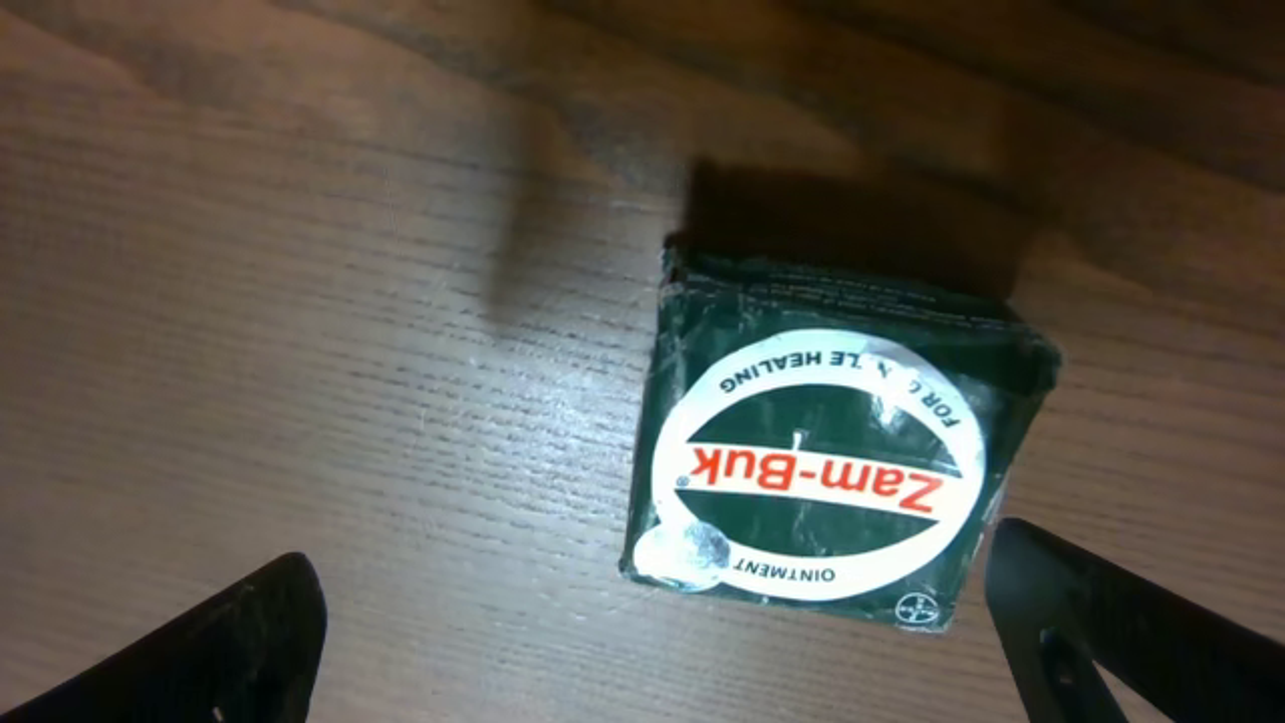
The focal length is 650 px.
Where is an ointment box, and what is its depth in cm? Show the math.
Location: (834, 452)
Edges: (640, 412), (1007, 472)
Apparent span = sqrt((1007 - 640)**2 + (472 - 412)**2) = 372 px
Physical span ~ 6.1 cm
Depth = focal length * physical span / apparent span = 650 * 6.1 / 372 = 10.7 cm
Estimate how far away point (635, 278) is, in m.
0.13
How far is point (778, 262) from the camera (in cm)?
11.7
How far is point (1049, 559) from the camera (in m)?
0.08
